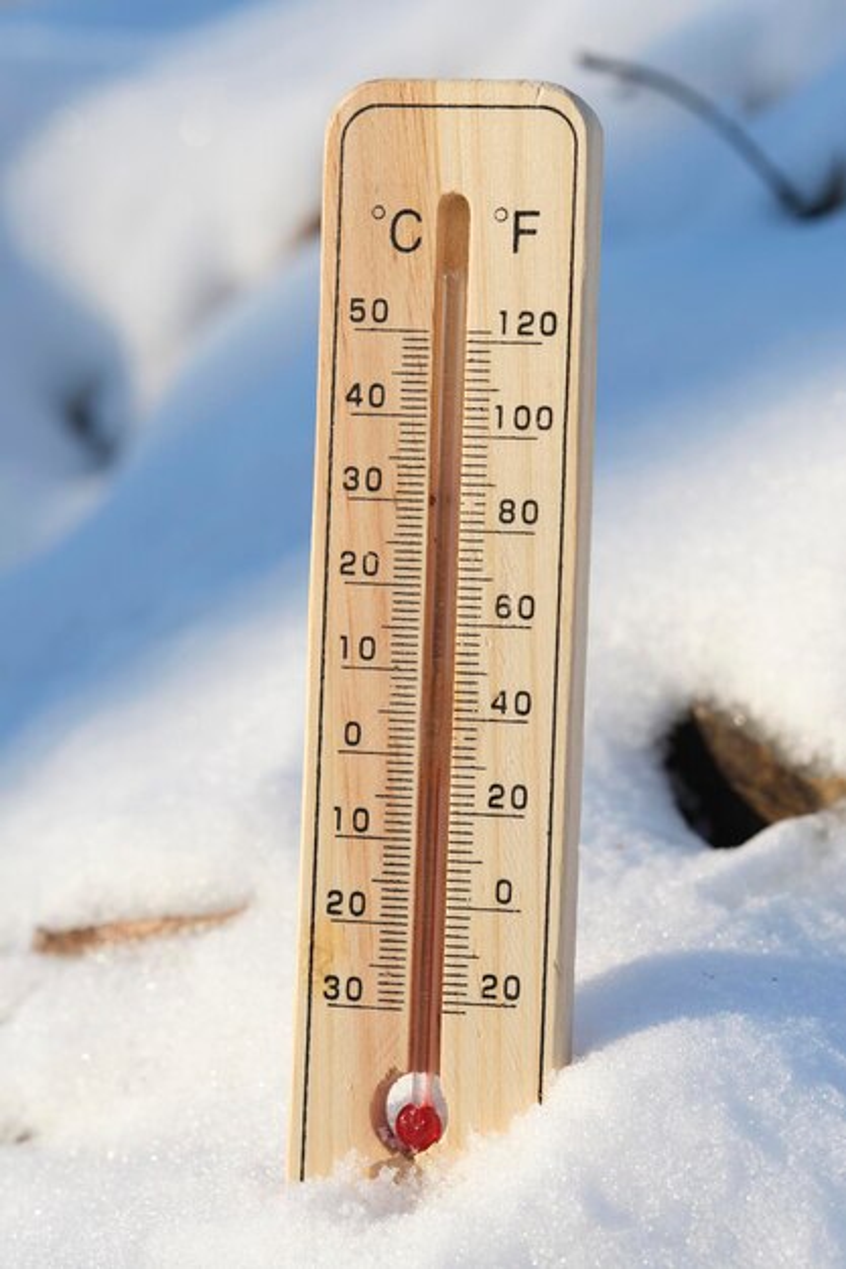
**Would a 0.03 metres slot accommodate the wooden thermometer at <445, 615> widthwise?
a: Yes
b: No**
b

**How long is the wooden thermometer at <445, 615> from one end to the other?
a: 0.61 metres
b: 0.33 metres
c: 0.10 metres
d: 0.18 metres**
d

**how long the glass capillary tube in real life
a: 0.16 metres
b: 0.41 metres
c: 0.25 metres**
a

**Give an estimate of the distance between the dry grass blade at <126, 931> and the wooden thermometer at <445, 615>.
a: 0.50 metres
b: 0.26 metres
c: 0.07 metres
d: 0.14 metres**
d

